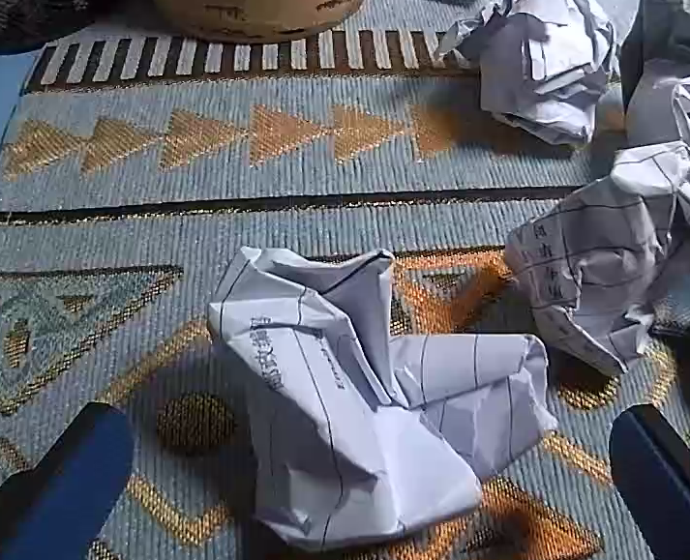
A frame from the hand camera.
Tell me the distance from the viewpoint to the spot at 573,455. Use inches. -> 5.4 inches
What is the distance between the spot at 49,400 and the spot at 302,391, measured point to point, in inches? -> 2.8 inches
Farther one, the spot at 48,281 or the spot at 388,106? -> The spot at 388,106
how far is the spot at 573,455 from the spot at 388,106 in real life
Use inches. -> 5.1 inches
